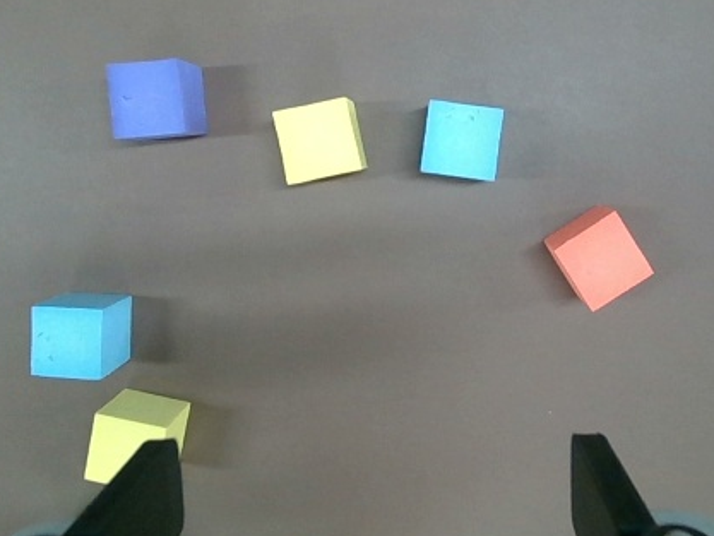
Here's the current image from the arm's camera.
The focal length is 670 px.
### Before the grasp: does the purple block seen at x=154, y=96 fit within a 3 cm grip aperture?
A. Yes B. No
B. No

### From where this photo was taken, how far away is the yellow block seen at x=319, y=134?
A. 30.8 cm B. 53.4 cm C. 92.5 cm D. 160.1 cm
B. 53.4 cm

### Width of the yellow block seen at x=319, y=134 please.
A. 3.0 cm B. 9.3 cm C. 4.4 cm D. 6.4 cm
D. 6.4 cm

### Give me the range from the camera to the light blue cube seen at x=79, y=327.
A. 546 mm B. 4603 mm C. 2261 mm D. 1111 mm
A. 546 mm

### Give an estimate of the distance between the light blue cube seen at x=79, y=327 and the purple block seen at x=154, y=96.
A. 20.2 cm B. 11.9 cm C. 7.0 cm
A. 20.2 cm

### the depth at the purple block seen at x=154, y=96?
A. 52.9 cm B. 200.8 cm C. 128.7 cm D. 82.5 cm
A. 52.9 cm

